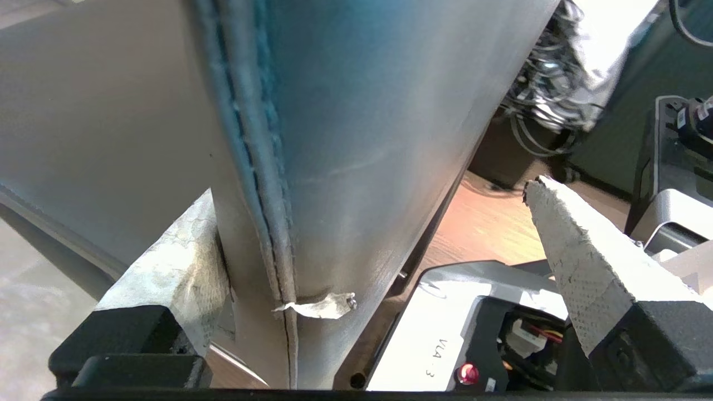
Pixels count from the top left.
Q1. I'm checking: the spot at (4,368) further than 100 centimetres from the camera?
A1. No

